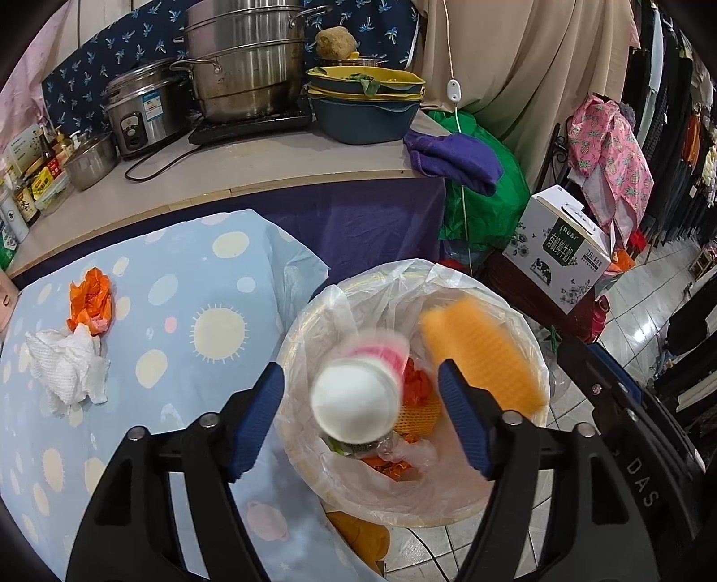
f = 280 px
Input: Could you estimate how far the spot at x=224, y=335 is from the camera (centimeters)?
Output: About 26.3 centimetres
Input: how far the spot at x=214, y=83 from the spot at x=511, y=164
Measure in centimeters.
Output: About 82.2 centimetres
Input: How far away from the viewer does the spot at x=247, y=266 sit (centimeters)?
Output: About 32.6 centimetres
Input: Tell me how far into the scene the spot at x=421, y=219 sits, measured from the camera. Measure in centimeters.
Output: About 65.3 centimetres
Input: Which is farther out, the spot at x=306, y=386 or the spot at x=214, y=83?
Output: The spot at x=214, y=83
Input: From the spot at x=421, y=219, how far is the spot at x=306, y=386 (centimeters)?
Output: About 53.0 centimetres
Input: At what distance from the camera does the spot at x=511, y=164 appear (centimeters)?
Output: About 68.9 centimetres
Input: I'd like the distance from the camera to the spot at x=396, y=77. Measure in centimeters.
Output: About 48.0 centimetres
